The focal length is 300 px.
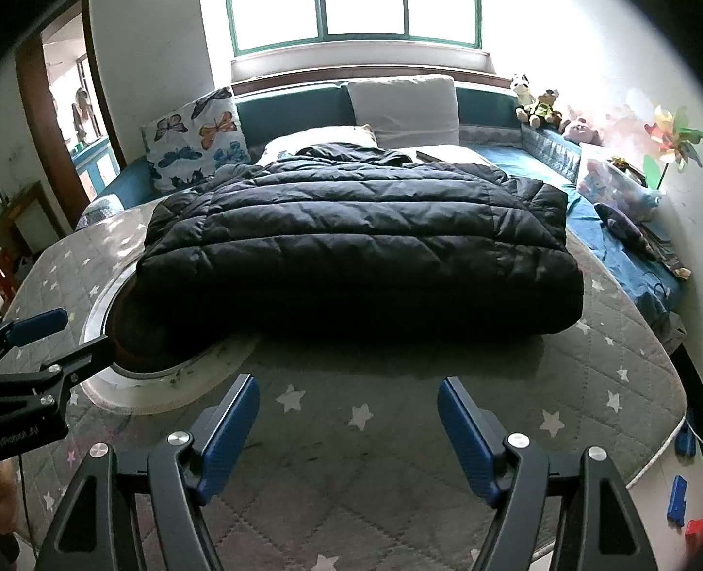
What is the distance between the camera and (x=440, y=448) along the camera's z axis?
17.9 cm

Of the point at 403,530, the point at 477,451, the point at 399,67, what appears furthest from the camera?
the point at 399,67

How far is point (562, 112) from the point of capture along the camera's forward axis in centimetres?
107.2

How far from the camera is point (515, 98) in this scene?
50.87 inches

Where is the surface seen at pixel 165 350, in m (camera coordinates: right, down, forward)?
(-0.186, 0.063, 0.251)

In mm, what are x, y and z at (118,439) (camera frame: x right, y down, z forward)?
(-214, 140, 182)

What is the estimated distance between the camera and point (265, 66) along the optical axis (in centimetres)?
149.5

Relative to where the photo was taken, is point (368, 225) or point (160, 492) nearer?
point (160, 492)

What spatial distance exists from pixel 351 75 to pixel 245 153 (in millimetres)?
752

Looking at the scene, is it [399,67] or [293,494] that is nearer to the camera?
[293,494]

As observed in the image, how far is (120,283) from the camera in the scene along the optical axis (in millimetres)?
326

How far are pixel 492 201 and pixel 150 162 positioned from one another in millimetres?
1627

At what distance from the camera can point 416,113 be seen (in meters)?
1.298

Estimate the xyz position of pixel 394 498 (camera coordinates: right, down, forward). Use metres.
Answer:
(0.028, 0.138, 0.156)

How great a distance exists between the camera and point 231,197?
27.4cm

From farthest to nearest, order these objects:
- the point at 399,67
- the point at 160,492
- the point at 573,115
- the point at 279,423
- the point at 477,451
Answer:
the point at 399,67, the point at 573,115, the point at 279,423, the point at 477,451, the point at 160,492

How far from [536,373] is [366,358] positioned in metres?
0.149

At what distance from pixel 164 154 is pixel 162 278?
1.421 metres

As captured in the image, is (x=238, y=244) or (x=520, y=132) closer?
(x=238, y=244)

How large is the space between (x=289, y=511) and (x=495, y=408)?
0.166 meters

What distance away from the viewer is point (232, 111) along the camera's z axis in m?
1.196

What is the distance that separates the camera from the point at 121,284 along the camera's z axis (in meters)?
0.324

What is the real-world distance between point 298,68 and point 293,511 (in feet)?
6.933
